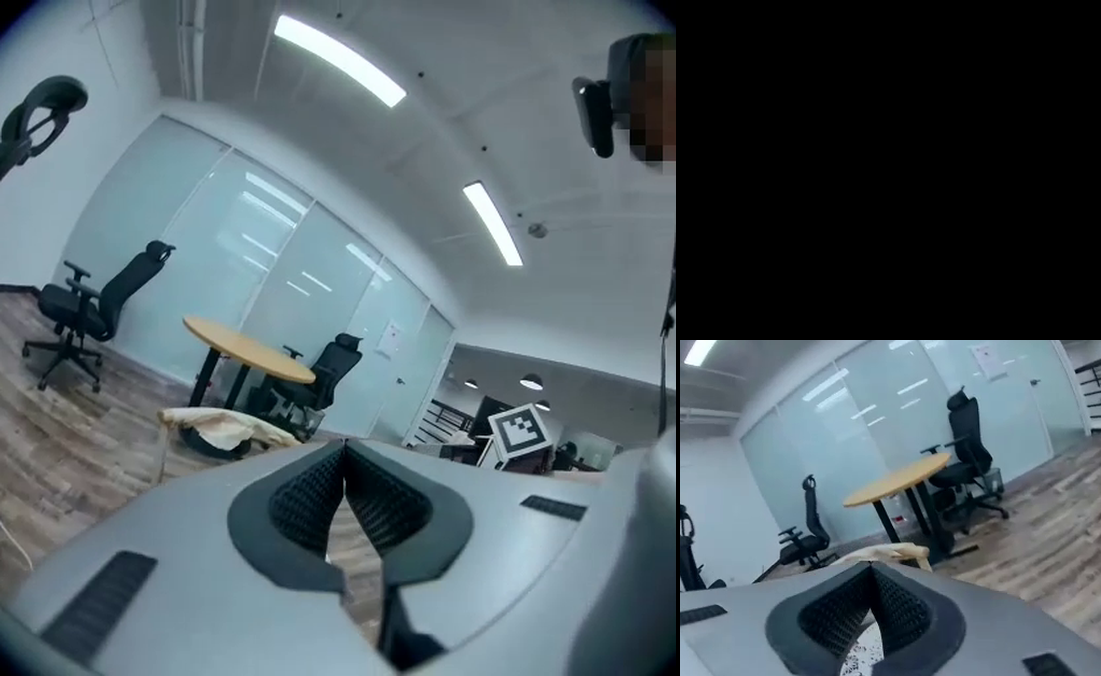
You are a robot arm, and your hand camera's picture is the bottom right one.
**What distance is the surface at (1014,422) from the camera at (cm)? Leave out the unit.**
137.4

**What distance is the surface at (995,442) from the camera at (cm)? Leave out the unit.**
151.3

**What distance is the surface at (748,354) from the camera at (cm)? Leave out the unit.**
102.6

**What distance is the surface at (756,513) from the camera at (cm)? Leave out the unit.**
224.9

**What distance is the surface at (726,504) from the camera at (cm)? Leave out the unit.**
180.1

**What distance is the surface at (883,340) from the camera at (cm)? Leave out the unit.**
107.5

